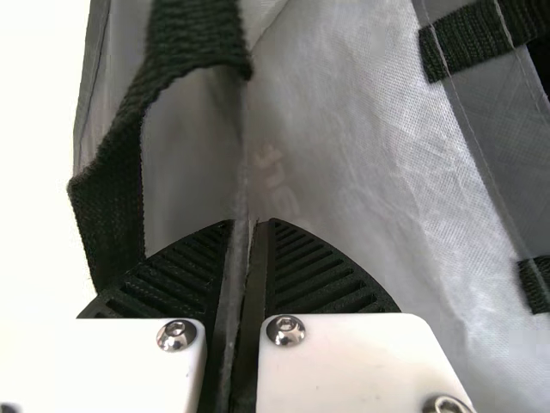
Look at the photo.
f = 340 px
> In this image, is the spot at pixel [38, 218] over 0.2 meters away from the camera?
yes
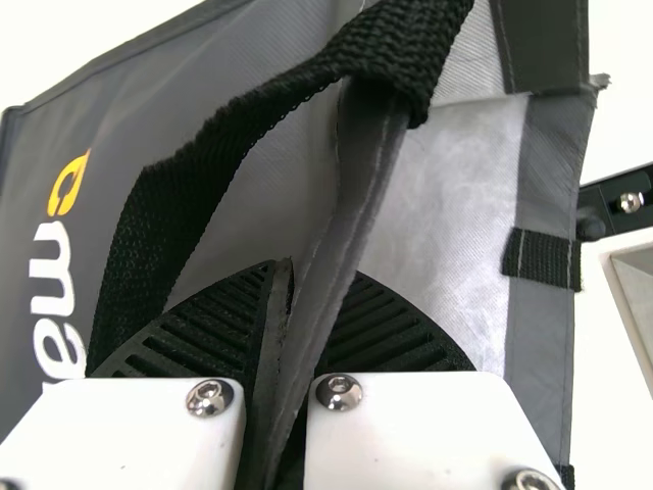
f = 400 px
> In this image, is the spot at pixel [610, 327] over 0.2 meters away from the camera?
yes
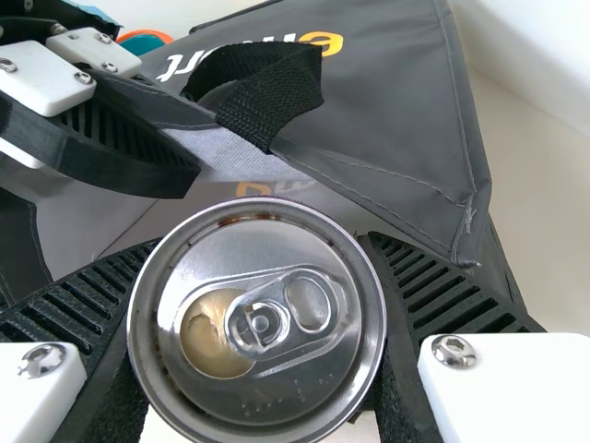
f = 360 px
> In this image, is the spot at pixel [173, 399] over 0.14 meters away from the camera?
no
